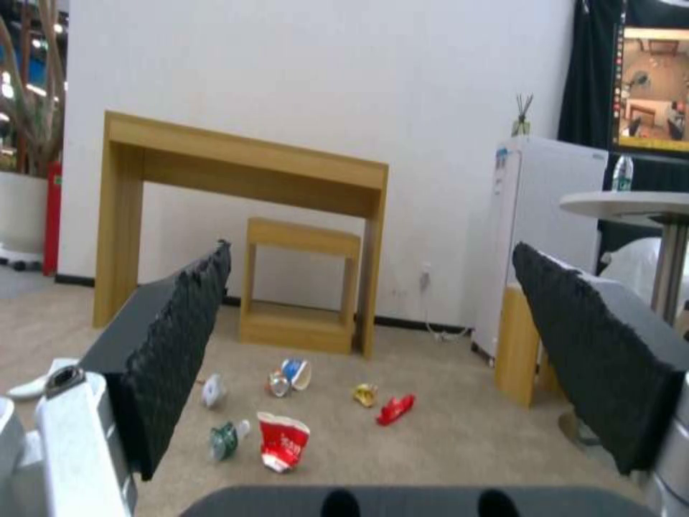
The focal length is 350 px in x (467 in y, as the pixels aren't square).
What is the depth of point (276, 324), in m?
1.75
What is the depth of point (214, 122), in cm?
219.3
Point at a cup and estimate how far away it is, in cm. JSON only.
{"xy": [283, 441], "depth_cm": 94.6}
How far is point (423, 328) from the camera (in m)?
2.44
